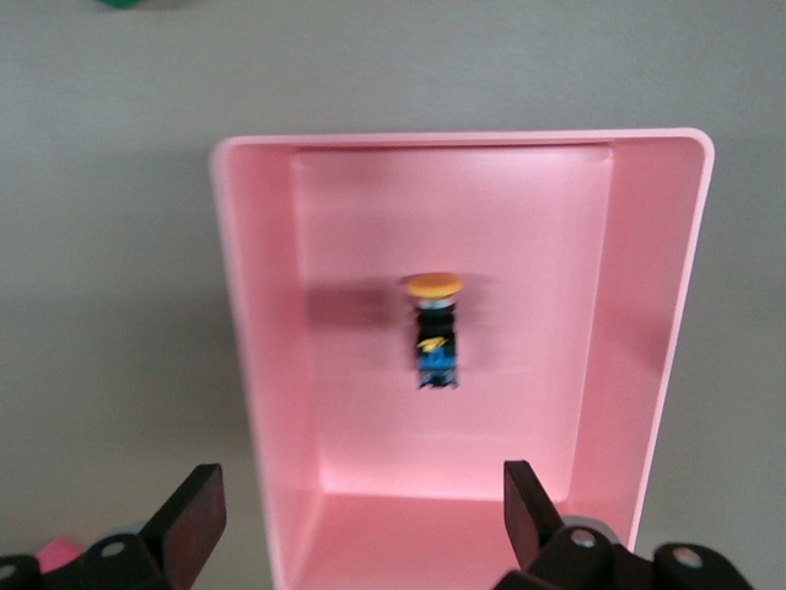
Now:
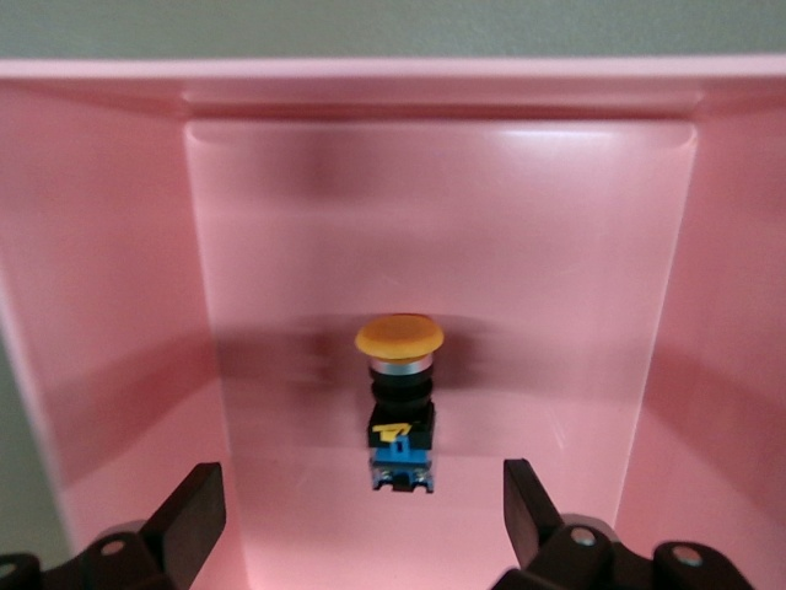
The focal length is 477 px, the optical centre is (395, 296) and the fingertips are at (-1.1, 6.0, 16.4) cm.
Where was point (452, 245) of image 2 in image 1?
[464, 227]
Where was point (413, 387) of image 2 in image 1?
[444, 316]
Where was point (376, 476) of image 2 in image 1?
[420, 379]
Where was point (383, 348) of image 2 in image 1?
[425, 291]
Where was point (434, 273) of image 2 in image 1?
[453, 245]
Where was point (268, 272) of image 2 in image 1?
[344, 246]
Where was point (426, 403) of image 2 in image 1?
[451, 330]
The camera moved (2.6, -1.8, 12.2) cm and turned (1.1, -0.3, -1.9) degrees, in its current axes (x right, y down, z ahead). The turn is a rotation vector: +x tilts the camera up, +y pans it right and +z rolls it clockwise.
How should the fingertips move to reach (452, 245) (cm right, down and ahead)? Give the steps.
In image 1: (464, 227)
Lens distortion: small
Without the rotation = (464, 227) rotated by (-1.1, 0.3, 1.9) degrees = (468, 239)
Shift in x = 468 - 452 = 16 px
Pixels from centre = 468 - 395 = 73 px
Depth = (focal length × move right - pixels from centre × move ahead) / shift = (477 × 2.6 - 73 × 12.2) / 16 = (1240.2 - 890.6) / 16 = 349.6 / 16 = 21.9 cm
Right of the camera = (x - centre x) × depth / focal length = (452 - 395) × 21.9 / 477 = 2.6 cm
Down from the camera = (y - centre y) × depth / focal length = (245 - 296) × 21.9 / 477 = -2.3 cm
From the fingertips = (right, down, depth) - fingertips = (2.6, -2.3, 21.9) - (-1.1, 6.0, 16.4) = (3.7, -8.3, 5.5) cm
Between the fingers? no
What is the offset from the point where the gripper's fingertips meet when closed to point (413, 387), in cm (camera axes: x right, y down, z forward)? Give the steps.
In image 1: (444, 316)
Lens distortion: small
Without the rotation = (444, 316) rotated by (-1.1, 0.3, 1.9) degrees = (446, 327)
Shift in y = 327 - 387 = -60 px
Pixels from centre = 327 - 296 = 31 px
Depth = (focal length × move down - pixels from centre × move ahead) / shift = (477 × (-1.8) - 31 × 12.2) / (-60) = (-858.6 - 378.2) / (-60) = -1236.8 / (-60) = 20.6 cm
Right of the camera = (x - centre x) × depth / focal length = (413 - 395) × 20.6 / 477 = 0.8 cm
Down from the camera = (y - centre y) × depth / focal length = (387 - 296) × 20.6 / 477 = 3.9 cm
From the fingertips = (right, down, depth) - fingertips = (0.8, 3.9, 20.6) - (-1.1, 6.0, 16.4) = (1.9, -2.1, 4.2) cm
Between the fingers? no
